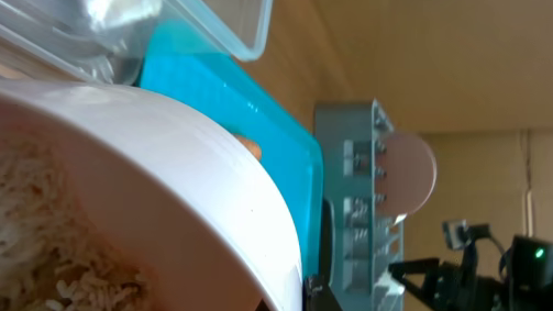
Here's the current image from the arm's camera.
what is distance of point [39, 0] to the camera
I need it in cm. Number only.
19.0
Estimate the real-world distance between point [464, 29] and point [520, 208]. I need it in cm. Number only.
61.7
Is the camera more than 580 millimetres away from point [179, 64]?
No
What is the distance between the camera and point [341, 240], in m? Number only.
0.585
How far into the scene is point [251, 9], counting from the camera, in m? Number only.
0.217
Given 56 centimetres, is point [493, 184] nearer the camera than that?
No
